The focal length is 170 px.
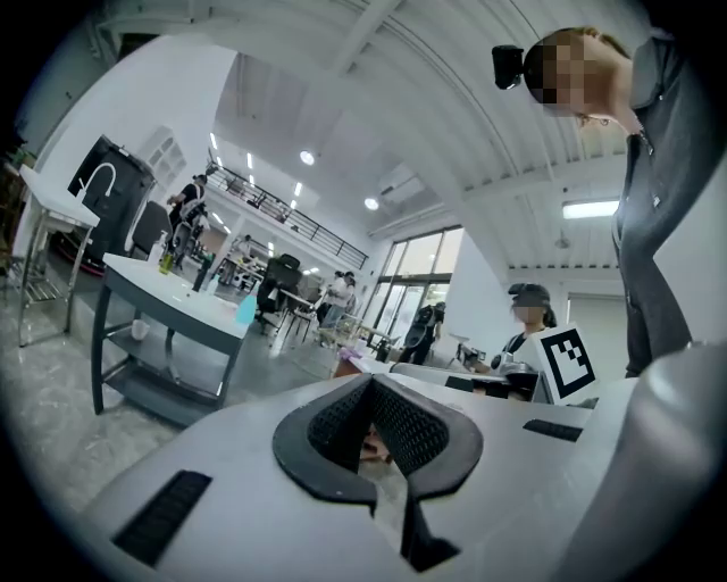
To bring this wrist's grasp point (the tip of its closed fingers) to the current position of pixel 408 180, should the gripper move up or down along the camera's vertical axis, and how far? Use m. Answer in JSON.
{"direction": "up", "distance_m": 3.260}

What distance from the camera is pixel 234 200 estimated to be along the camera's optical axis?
462.5cm

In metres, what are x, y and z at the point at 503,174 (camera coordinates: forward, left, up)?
(1.299, -1.417, 1.194)

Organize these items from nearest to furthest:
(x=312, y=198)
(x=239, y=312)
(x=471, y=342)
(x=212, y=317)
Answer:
1. (x=212, y=317)
2. (x=239, y=312)
3. (x=471, y=342)
4. (x=312, y=198)

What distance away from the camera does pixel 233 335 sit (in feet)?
1.736

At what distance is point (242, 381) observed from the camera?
0.951 metres

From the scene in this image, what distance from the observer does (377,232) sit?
6.963 metres

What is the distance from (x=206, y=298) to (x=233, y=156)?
24.583ft

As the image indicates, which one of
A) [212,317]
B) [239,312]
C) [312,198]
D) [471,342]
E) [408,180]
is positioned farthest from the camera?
[312,198]

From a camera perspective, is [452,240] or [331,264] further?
[331,264]

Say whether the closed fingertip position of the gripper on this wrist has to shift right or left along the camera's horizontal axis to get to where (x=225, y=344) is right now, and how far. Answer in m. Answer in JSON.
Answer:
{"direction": "left", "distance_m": 0.529}

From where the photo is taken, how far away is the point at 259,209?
5.399 metres

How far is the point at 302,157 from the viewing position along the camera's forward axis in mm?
4643

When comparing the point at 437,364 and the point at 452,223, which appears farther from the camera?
the point at 452,223

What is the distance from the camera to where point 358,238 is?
7.271m

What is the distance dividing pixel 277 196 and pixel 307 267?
3.158 meters

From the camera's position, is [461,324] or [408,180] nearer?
[461,324]

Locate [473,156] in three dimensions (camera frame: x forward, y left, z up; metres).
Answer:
(1.305, -1.066, 1.341)

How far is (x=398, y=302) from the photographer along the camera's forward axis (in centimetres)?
537.4

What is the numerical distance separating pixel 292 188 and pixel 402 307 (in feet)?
20.062

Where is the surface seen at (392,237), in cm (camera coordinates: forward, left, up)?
(689.3, -105.5, 217.6)

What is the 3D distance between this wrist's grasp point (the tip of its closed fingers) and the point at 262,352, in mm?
1905

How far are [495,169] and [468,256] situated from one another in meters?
2.538

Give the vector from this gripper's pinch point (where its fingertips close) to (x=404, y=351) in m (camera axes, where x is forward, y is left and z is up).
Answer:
(2.793, -0.664, -1.051)

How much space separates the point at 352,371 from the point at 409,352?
2138 millimetres

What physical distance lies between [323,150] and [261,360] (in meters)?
6.498

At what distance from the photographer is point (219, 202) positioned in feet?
14.510
